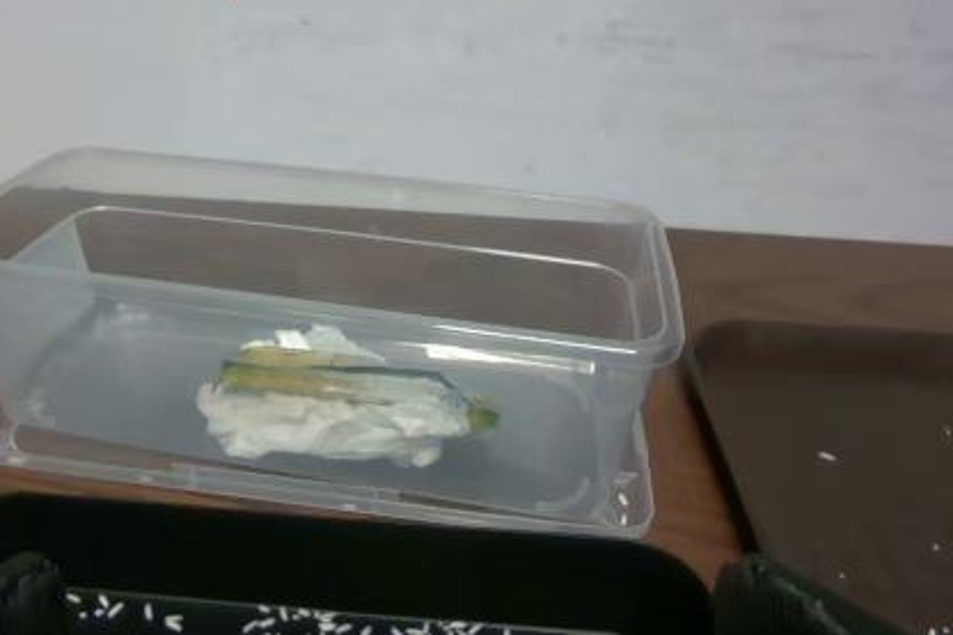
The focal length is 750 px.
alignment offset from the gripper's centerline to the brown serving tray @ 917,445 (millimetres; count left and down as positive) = -263, 141
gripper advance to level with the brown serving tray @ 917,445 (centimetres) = 23.6
